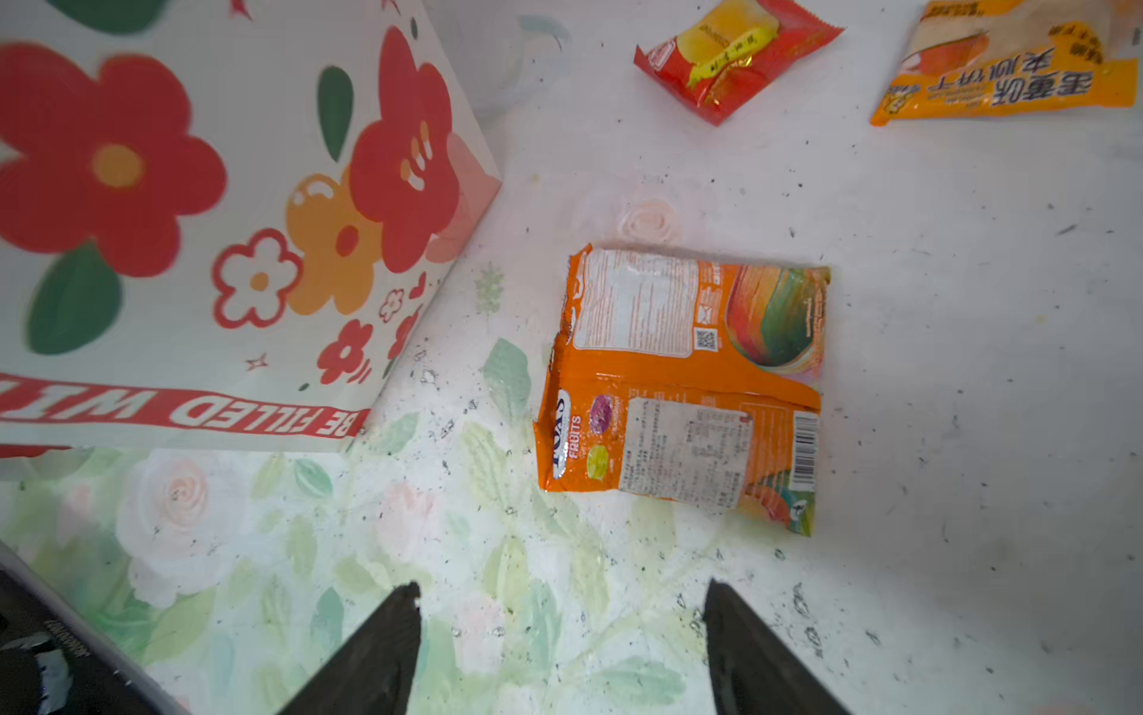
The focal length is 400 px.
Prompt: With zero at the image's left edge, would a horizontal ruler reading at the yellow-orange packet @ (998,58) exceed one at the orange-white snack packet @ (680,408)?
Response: Yes

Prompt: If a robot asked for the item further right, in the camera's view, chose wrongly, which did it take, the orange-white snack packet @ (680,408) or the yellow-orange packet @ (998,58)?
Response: The orange-white snack packet

